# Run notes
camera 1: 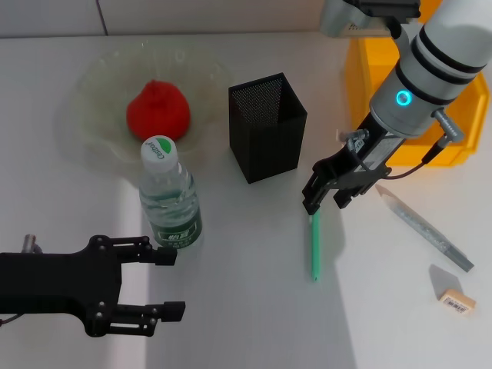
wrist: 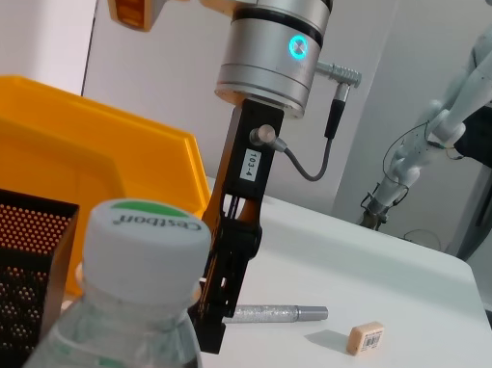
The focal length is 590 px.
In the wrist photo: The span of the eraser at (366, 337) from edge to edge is 1.3 inches.
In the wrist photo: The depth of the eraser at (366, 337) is 18.8 inches.
